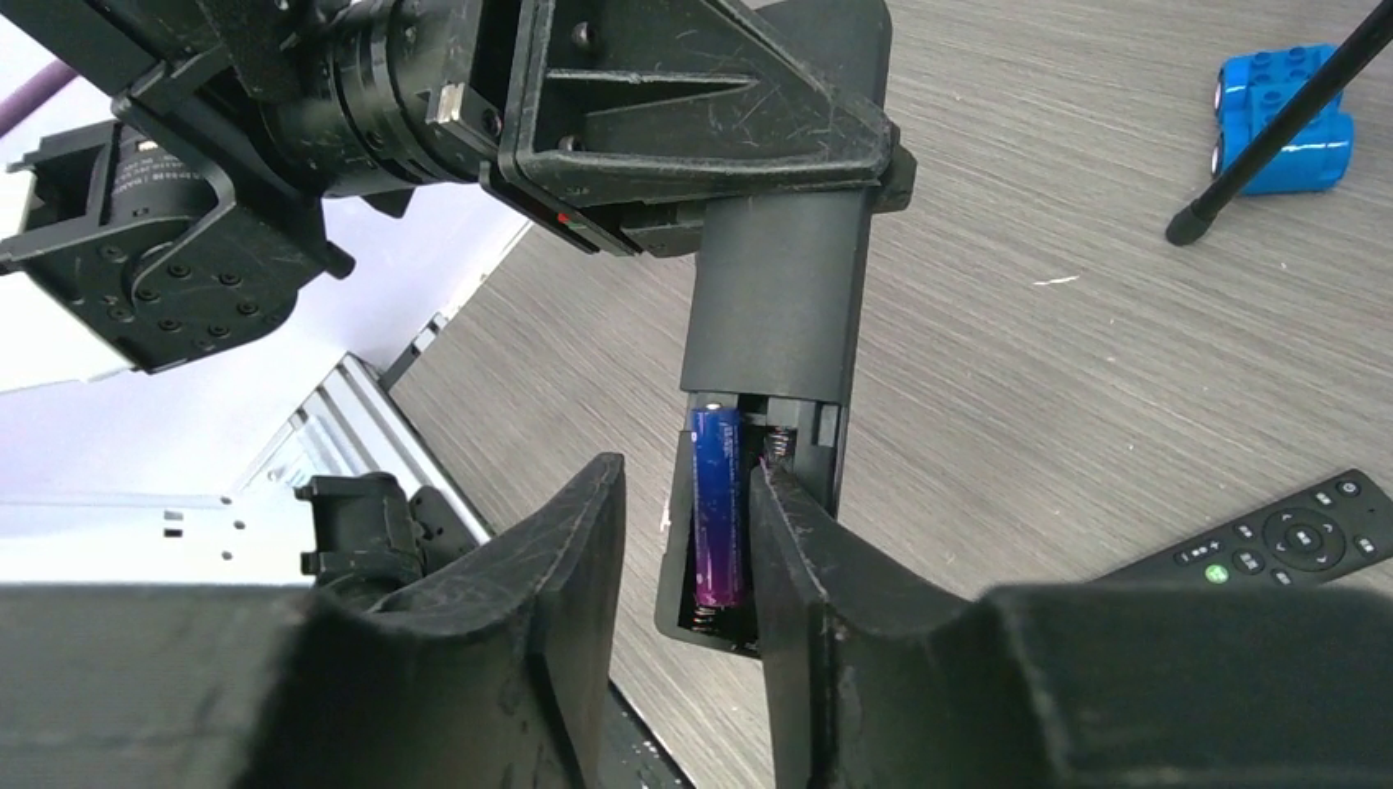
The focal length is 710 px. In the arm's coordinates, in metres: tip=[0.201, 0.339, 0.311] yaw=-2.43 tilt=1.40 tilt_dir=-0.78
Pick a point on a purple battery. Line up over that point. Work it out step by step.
Purple battery: pixel (718, 554)
Going straight down, the gripper lands at: (690, 480)
Offset right in the picture ≈ 0.003 m
Offset up in the picture ≈ -0.015 m
Picture right, in the arm's axes = (cos(yaw), sin(yaw)) = (cos(-2.43), sin(-2.43)) = (-0.757, -0.653)
Picture up, in the arm's axes = (-sin(yaw), cos(yaw)) = (0.653, -0.757)
Move = offset right * picture right + offset up * picture up = 0.003 * (-0.757, -0.653) + (-0.015) * (0.653, -0.757) = (-0.012, 0.009) m
Target = tip + move = (0.201, 0.339) + (-0.012, 0.009) = (0.189, 0.348) m
Distance to move = sqrt((-0.012)^2 + 0.009^2) = 0.015 m
Lined up to begin with (within 0.02 m)? 0.015 < 0.02, so yes
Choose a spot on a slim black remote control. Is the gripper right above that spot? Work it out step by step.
Slim black remote control: pixel (1318, 535)
Going straight down, the gripper lands at: (690, 480)
Offset right in the picture ≈ 0.185 m
Offset up in the picture ≈ 0.042 m, ignoring height (the point only appears below the landing spot because of the viewpoint)
Picture right, in the arm's axes = (cos(yaw), sin(yaw)) = (cos(-2.43), sin(-2.43)) = (-0.757, -0.653)
Picture up, in the arm's axes = (-sin(yaw), cos(yaw)) = (0.653, -0.757)
Move = offset right * picture right + offset up * picture up = 0.185 * (-0.757, -0.653) + 0.042 * (0.653, -0.757) = (-0.113, -0.153) m
Target = tip + move = (0.201, 0.339) + (-0.113, -0.153) = (0.088, 0.186) m
Distance to move = sqrt((-0.113)^2 + (-0.153)^2) = 0.190 m
Lined up (within 0.02 m)? 0.190 >= 0.02, so no
